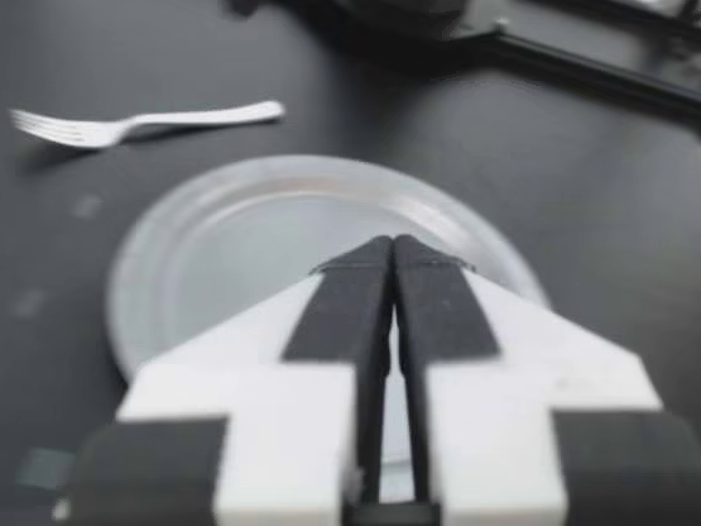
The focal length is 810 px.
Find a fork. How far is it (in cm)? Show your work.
Pixel: (140, 123)
Edge pixels: (21, 130), (268, 122)
Apparent size = √((268 - 21)² + (130 - 122)²) = 247 px
Physical size ≈ 16.4 cm
Depth = focal length · physical size / apparent size = 810 · 16.4 / 247 = 53.8 cm
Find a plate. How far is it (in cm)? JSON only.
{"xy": [140, 286], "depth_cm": 43.8}
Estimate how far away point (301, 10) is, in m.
0.722
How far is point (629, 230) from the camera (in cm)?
61.7
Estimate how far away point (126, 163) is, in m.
0.521
